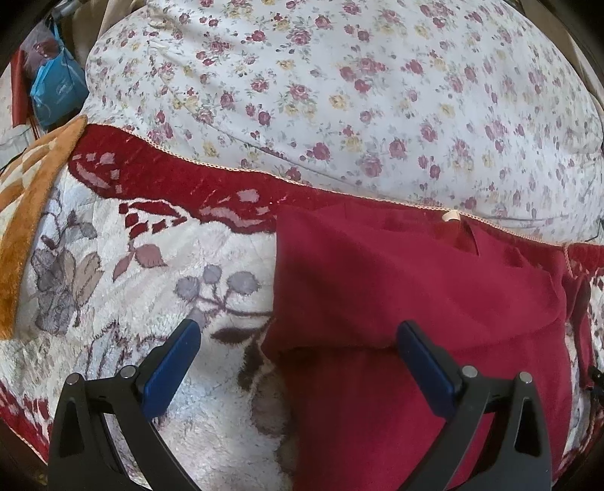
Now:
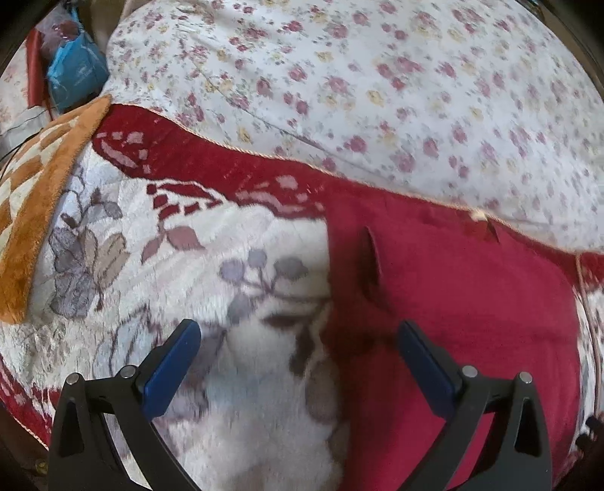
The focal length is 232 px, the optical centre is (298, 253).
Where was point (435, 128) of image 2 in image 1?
[403, 129]
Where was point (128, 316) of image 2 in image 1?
[101, 331]
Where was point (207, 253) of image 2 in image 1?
[168, 271]
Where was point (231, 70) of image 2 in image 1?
[197, 85]
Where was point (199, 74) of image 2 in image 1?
[167, 91]
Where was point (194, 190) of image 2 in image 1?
[162, 208]
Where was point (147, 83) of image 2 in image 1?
[121, 101]
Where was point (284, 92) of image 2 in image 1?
[246, 104]
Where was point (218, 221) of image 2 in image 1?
[180, 239]
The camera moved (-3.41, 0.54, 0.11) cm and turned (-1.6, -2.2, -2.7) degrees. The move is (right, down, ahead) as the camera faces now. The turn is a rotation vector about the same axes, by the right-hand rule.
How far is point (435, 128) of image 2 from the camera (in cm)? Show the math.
Same point in image 1: (403, 129)
Lens distortion: too large to triangulate
Estimated depth ≈ 26.2 cm
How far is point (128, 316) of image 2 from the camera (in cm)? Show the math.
Same point in image 1: (101, 331)
Lens distortion: too large to triangulate
Estimated depth ≈ 15.8 cm
